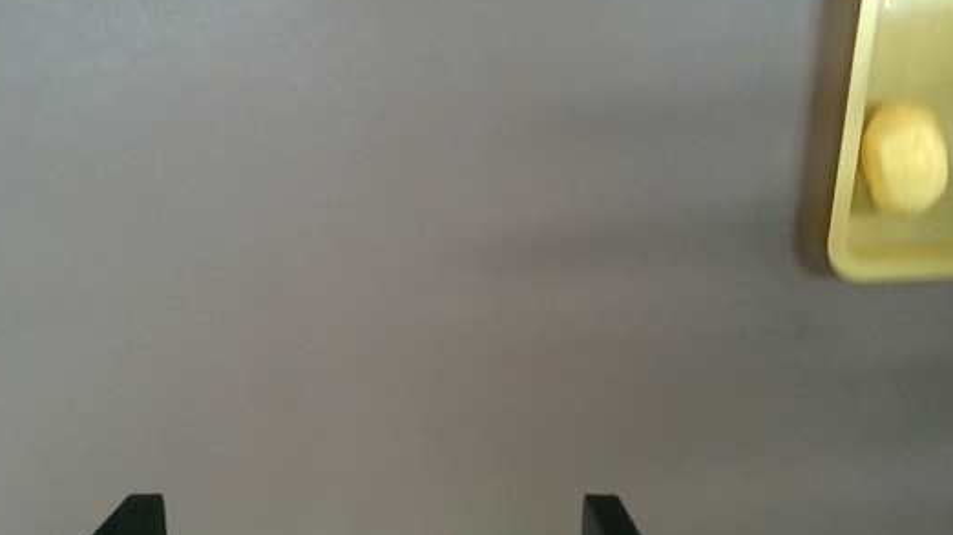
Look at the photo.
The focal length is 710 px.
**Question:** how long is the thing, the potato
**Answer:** Roughly 9.0 centimeters

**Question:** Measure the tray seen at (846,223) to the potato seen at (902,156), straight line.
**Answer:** Roughly 6.7 centimeters

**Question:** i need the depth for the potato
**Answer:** Roughly 54.8 centimeters

